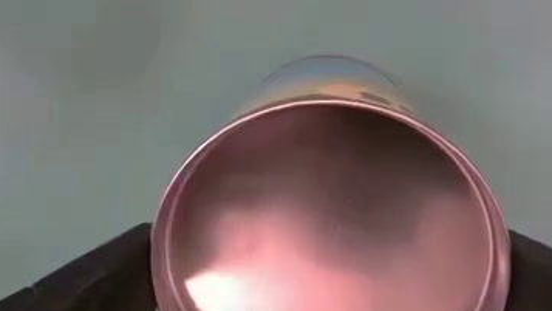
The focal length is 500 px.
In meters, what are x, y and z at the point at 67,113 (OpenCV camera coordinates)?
(-0.083, -0.017, 0.199)

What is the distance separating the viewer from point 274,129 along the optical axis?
101 millimetres

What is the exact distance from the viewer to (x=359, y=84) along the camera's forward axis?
121mm

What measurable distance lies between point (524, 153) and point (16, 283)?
0.717ft

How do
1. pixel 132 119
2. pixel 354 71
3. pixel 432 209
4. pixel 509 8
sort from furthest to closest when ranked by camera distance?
pixel 132 119 > pixel 509 8 > pixel 354 71 > pixel 432 209

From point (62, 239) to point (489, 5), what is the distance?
0.629 ft

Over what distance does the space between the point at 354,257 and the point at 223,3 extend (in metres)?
0.117

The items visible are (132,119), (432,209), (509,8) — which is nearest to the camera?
(432,209)

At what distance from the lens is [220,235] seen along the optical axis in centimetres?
10.3

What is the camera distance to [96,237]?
0.211 m

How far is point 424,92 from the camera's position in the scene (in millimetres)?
185

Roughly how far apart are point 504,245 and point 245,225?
1.98 inches

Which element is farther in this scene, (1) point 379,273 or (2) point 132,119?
(2) point 132,119

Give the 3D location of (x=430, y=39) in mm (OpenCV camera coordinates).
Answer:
(56, -42, 181)

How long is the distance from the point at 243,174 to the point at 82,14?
0.406ft

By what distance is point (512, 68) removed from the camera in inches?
7.11

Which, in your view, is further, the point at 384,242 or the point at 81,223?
the point at 81,223

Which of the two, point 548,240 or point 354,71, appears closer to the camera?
point 354,71

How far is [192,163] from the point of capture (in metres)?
0.099

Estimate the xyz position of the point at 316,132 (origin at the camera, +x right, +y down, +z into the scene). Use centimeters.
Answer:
(0.8, -0.5, 10.1)

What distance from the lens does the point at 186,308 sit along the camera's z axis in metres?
0.104

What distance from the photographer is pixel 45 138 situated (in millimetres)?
202

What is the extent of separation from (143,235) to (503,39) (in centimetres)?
14.5
